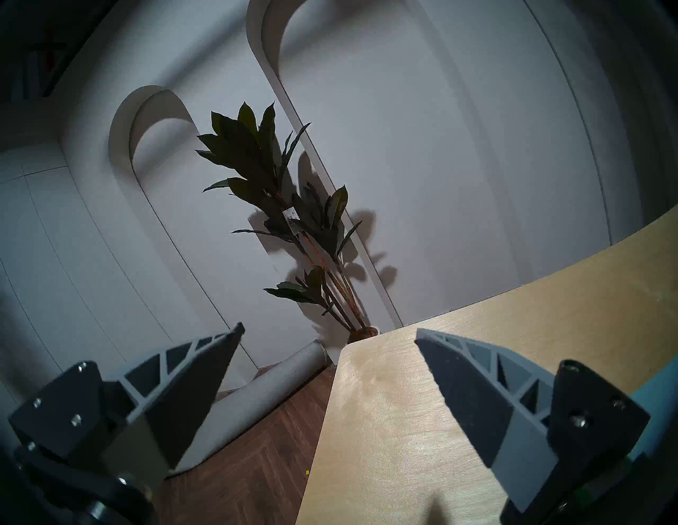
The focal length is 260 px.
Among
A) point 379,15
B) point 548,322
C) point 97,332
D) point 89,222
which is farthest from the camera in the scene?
point 89,222

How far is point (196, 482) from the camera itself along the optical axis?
1.233 meters

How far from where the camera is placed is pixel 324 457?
0.951 ft

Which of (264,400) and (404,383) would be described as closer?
(404,383)

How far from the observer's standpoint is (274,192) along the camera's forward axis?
120.7cm

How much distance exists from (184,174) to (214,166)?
0.870ft

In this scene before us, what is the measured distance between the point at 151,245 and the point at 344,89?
1.622m

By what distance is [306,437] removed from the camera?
1271mm

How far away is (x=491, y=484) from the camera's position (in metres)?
0.176

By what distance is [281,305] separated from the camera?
1.857 metres

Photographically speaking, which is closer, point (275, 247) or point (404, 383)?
point (404, 383)

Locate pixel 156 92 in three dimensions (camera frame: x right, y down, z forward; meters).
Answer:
(-1.153, -1.106, 1.439)

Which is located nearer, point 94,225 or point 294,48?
point 294,48

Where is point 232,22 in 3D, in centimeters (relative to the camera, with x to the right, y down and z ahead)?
(-51.8, -123.0, 109.2)

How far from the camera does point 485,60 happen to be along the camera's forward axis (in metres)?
0.973

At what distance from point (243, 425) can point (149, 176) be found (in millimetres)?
1838

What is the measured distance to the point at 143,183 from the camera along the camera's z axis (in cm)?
175.3

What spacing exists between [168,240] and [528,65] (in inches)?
96.22

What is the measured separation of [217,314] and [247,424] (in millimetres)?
885

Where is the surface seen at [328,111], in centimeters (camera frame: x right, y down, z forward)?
(-2.7, -82.0, 135.7)

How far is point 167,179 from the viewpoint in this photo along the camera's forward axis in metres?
1.693

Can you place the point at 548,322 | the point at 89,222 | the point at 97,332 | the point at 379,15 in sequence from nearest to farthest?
the point at 548,322 < the point at 379,15 < the point at 97,332 < the point at 89,222

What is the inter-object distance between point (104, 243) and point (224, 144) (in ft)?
5.222
